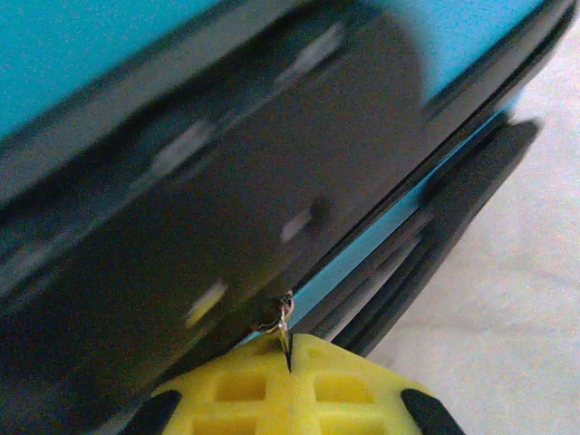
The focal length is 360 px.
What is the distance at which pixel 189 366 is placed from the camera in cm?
7.6

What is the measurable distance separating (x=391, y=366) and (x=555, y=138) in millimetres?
157

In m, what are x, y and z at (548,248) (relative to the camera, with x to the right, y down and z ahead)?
(0.126, 0.014, 0.170)

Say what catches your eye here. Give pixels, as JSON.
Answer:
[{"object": "luggage", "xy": [91, 46]}]

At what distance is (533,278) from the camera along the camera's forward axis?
16.4 cm

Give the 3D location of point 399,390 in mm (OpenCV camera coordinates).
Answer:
(20, 31, 63)

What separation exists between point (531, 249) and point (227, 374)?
0.166 meters

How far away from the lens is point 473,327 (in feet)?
0.525

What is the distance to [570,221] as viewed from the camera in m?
0.174

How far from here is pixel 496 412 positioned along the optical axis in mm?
143

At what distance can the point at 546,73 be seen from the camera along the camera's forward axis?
22.1 centimetres

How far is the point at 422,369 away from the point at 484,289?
48 millimetres

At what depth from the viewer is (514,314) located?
15.9 cm

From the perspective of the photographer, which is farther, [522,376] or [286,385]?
[522,376]

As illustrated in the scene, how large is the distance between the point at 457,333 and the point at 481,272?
33 mm

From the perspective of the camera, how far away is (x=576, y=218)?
0.569 ft

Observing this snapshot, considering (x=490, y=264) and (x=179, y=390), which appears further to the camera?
(x=490, y=264)

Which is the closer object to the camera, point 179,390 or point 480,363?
point 179,390
